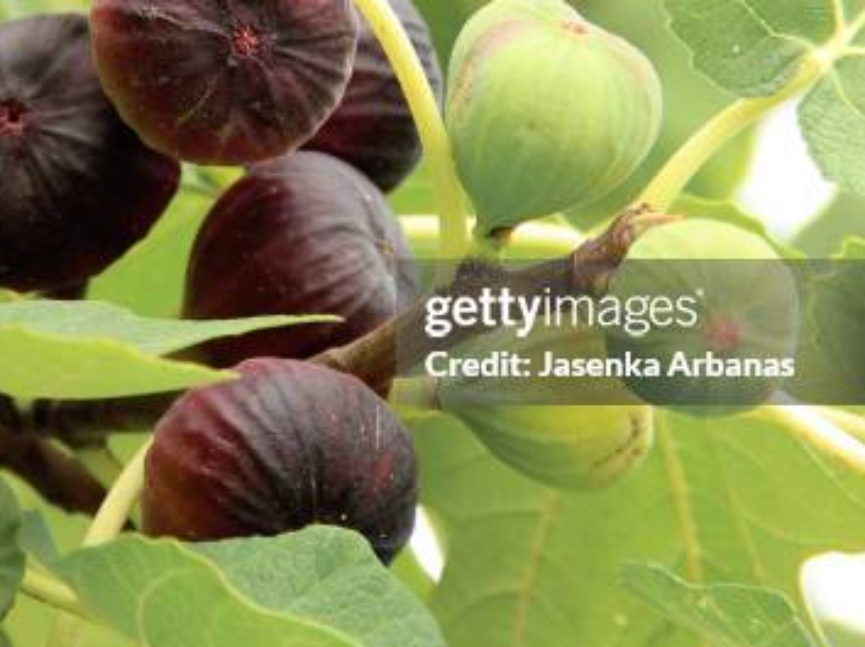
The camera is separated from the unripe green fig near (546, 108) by 60.6 centimeters.
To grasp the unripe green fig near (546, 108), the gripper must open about 3.5 centimeters.
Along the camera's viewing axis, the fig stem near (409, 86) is 62.9 centimeters out.
